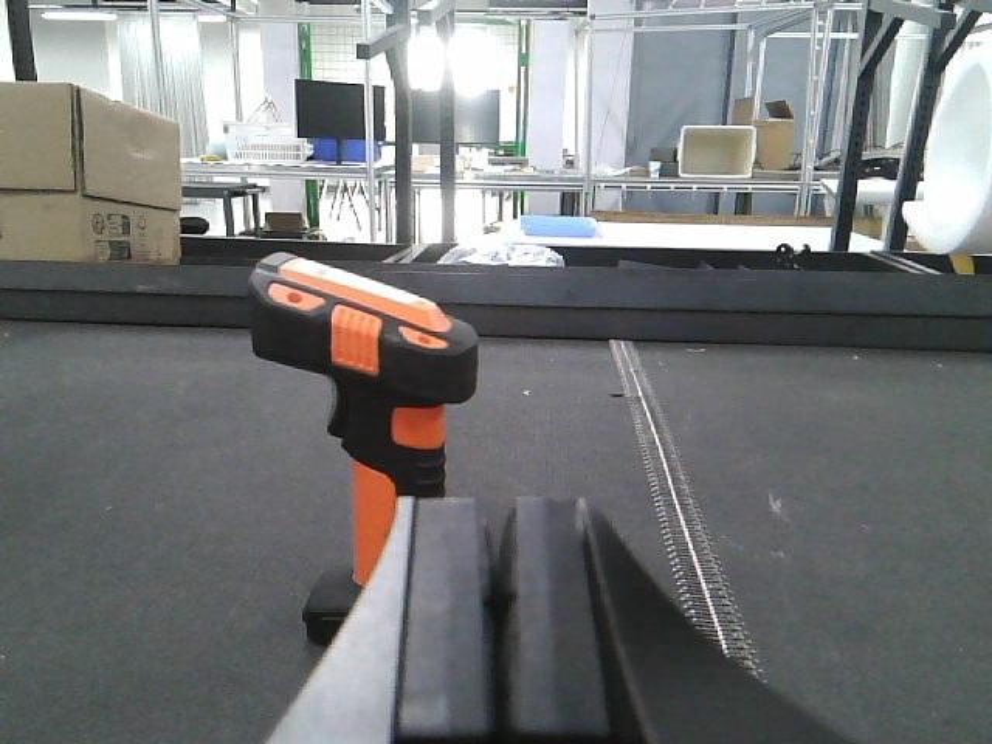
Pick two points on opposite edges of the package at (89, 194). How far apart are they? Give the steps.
Physical size ≈ 21.3 cm
Edges: (88, 259), (91, 92)
Apparent size = sqrt((91 - 88)^2 + (259 - 92)^2) = 167 px
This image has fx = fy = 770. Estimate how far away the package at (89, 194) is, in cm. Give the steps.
Depth = focal length * physical size / apparent size = 770 * 21.3 / 167 = 98.2 cm
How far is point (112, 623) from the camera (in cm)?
39.4
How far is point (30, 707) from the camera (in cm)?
33.6
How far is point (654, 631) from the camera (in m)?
0.086
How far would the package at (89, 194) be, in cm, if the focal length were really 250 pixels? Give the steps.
Depth = focal length * physical size / apparent size = 250 * 21.3 / 167 = 31.9 cm
